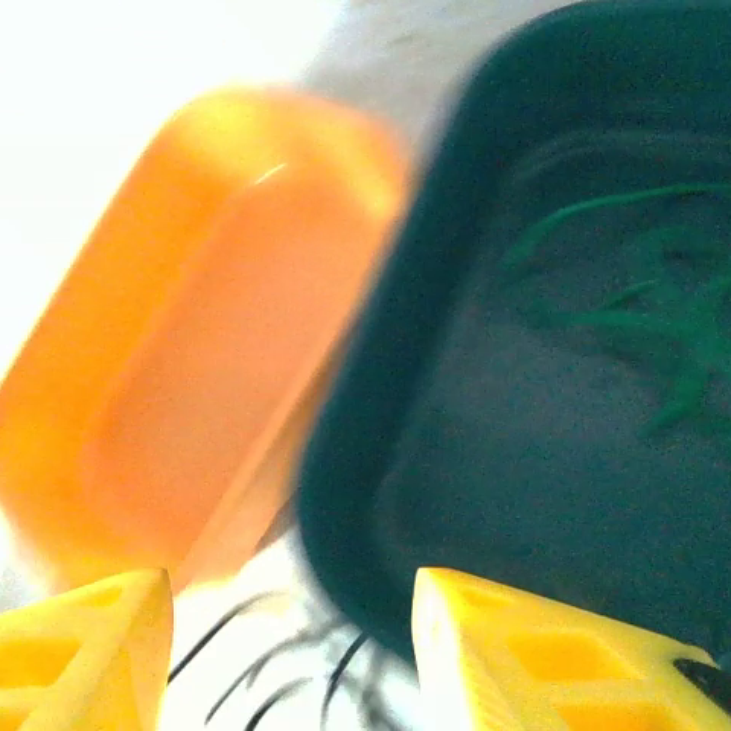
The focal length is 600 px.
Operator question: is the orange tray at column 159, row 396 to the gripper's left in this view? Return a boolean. true
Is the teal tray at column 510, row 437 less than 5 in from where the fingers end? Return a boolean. false
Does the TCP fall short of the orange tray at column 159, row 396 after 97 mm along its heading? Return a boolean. true
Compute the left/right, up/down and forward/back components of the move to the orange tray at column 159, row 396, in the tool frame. 2.9 in to the left, then 3.5 in down, then 9.2 in forward
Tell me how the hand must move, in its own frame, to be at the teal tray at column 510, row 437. 3.6 in to the right, then 2.4 in down, then 5.6 in forward
